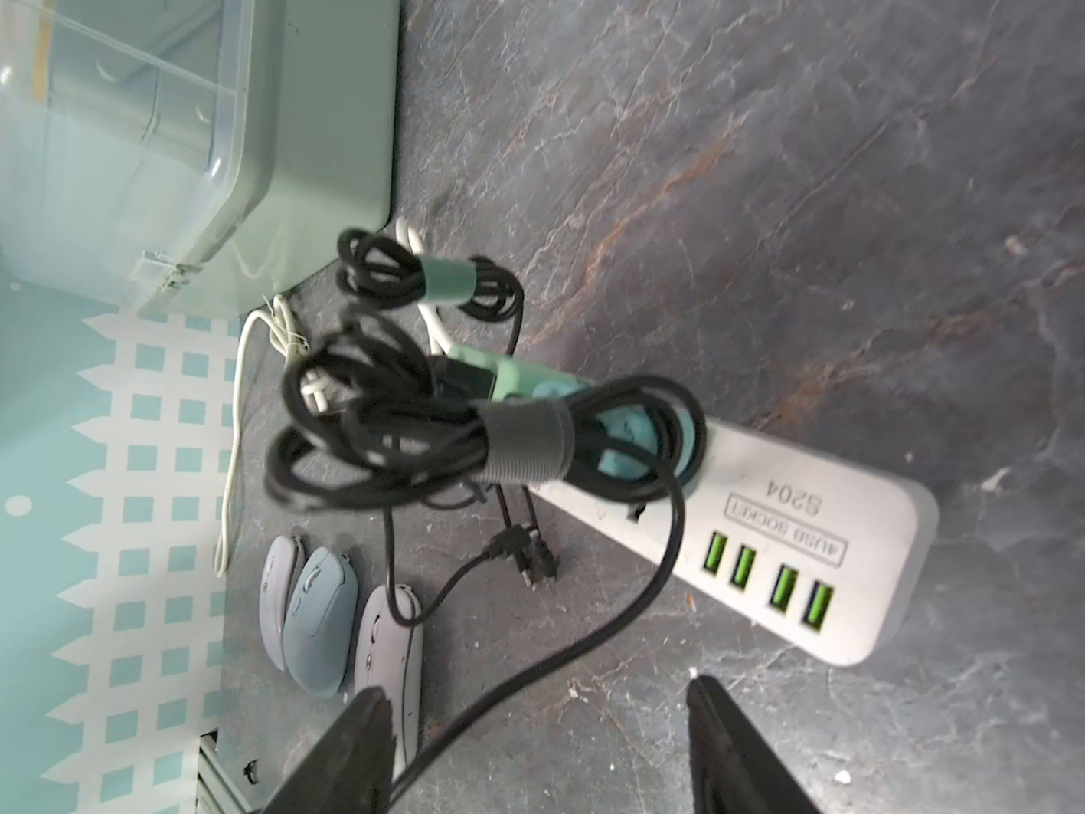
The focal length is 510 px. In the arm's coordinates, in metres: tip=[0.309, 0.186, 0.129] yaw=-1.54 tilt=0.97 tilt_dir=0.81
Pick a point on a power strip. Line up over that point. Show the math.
Power strip: pixel (808, 533)
Where the gripper would land: (783, 639)
Gap right in the picture ≈ 0.021 m
Gap up in the picture ≈ 0.033 m
Picture right, in the arm's axes = (cos(yaw), sin(yaw)) = (cos(-1.54), sin(-1.54)) = (0.031, -1.000)
Picture up, in the arm's axes = (-sin(yaw), cos(yaw)) = (1.000, 0.031)
Move = gap right * picture right + gap up * picture up = 0.021 * (0.031, -1.000) + 0.033 * (1.000, 0.031) = (0.034, -0.020) m
Target = tip + move = (0.309, 0.186) + (0.034, -0.020) = (0.343, 0.166) m
Length of the move = sqrt(0.034^2 + (-0.020)^2) = 0.039 m
Lined up before moving (within 0.02 m)? 0.039 >= 0.02, so no
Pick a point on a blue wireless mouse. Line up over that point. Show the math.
Blue wireless mouse: pixel (324, 597)
Where the gripper would land: (783, 639)
Gap right in the picture ≈ -0.316 m
Gap up in the picture ≈ -0.012 m (measured parallel to the ground, though from here the point appears above the landing spot)
Picture right, in the arm's axes = (cos(yaw), sin(yaw)) = (cos(-1.54), sin(-1.54)) = (0.031, -1.000)
Picture up, in the arm's axes = (-sin(yaw), cos(yaw)) = (1.000, 0.031)
Move = gap right * picture right + gap up * picture up = -0.316 * (0.031, -1.000) + (-0.012) * (1.000, 0.031) = (-0.022, 0.316) m
Target = tip + move = (0.309, 0.186) + (-0.022, 0.316) = (0.287, 0.502) m
Length of the move = sqrt((-0.022)^2 + 0.316^2) = 0.317 m
Lined up before moving (within 0.02 m)? 0.317 >= 0.02, so no
